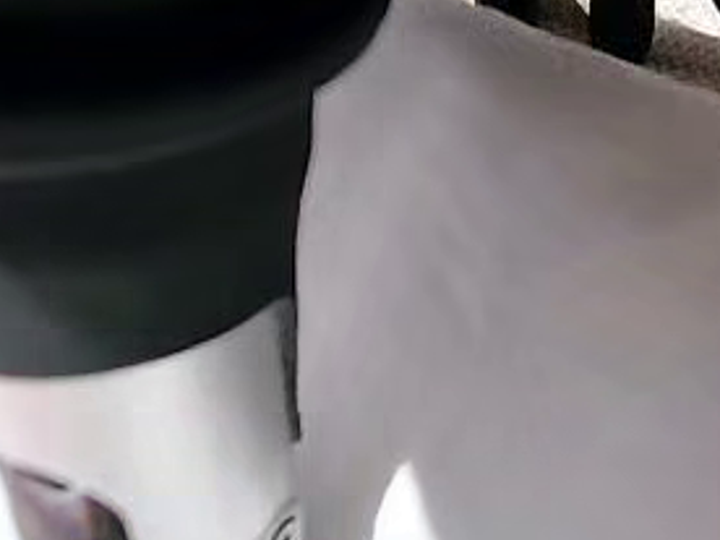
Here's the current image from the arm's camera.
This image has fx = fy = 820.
The scene depth at the surface at (9, 309) is 77 mm.
Checking the surface at (105, 152) against the surface at (212, 413), the farther from the camera turns out to be the surface at (212, 413).
Of the surface at (210, 82) and the surface at (95, 473), nearest the camera position is the surface at (210, 82).
Measured point to point, the surface at (168, 379) and the surface at (95, 473) are 14 mm apart.
Measured from the camera, the surface at (340, 35) is 68 mm away.
